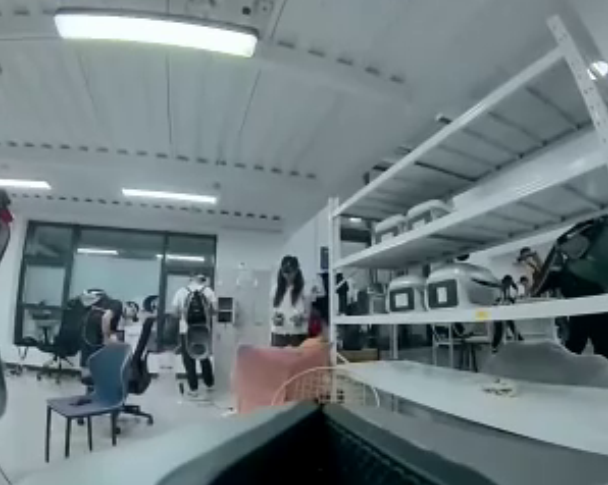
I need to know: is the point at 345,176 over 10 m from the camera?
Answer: No
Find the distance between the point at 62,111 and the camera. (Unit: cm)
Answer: 247.9 cm
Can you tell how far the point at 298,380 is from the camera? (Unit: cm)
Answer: 174.7 cm
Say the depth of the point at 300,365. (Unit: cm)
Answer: 175.7 cm
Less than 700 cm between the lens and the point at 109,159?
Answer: Yes
